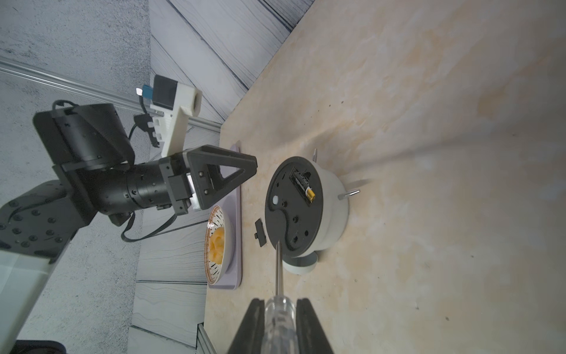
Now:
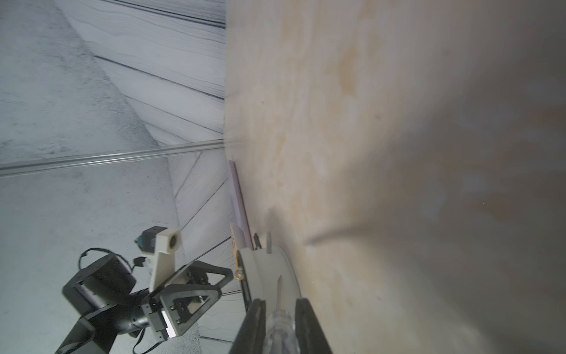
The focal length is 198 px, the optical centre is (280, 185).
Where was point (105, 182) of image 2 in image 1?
hidden
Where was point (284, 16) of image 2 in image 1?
[413, 48]
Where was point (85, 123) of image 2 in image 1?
[82, 40]
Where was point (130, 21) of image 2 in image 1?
out of view
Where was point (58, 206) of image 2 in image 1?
out of view
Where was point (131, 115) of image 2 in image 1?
[143, 57]
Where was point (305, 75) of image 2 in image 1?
[426, 92]
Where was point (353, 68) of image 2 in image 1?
[491, 99]
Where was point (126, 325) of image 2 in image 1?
moved
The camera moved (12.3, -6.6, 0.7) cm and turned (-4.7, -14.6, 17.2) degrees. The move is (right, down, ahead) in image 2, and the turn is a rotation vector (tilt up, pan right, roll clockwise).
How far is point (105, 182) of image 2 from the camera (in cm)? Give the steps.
Same point in image 1: hidden, so can't triangulate
Estimated depth: about 68.3 cm
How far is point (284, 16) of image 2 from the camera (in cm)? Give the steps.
Same point in image 1: (413, 48)
Lens distortion: small, but non-square pixels can throw off triangulation
Estimated depth: about 13.9 cm
